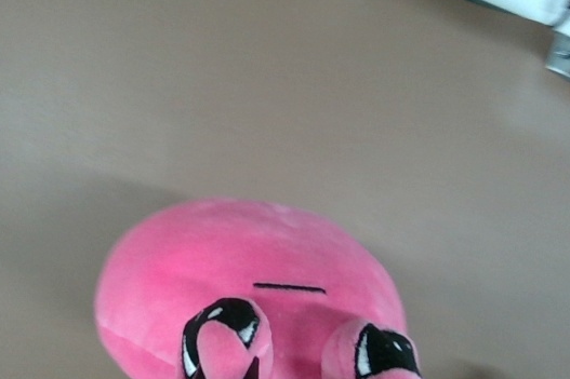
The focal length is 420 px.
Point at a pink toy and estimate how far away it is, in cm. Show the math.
Location: (219, 284)
Edges: (102, 273), (414, 348)
Size in the image = √((414 - 102)² + (348 - 273)²) = 321 px
Real size ≈ 15.8 cm
Depth = focal length × real size / size in the image = 420 × 15.8 / 321 = 20.7 cm
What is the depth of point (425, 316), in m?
0.487
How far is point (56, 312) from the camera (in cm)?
43.5
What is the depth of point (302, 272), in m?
0.205
